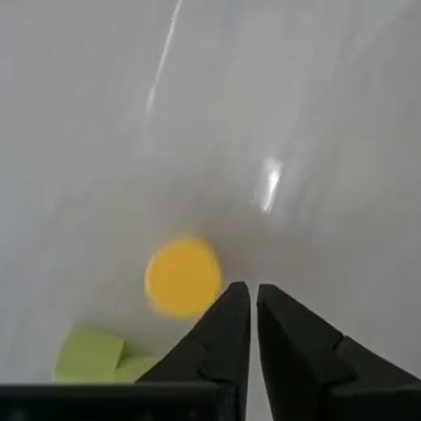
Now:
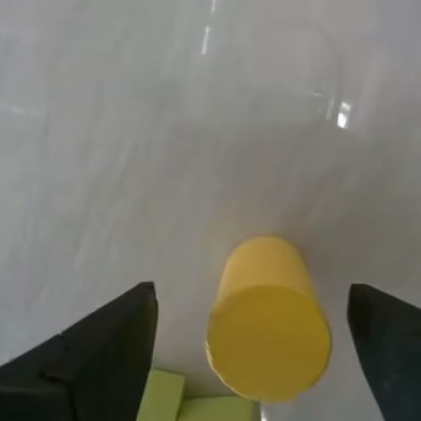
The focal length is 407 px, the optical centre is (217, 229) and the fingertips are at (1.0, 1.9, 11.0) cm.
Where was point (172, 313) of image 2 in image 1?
[115, 291]
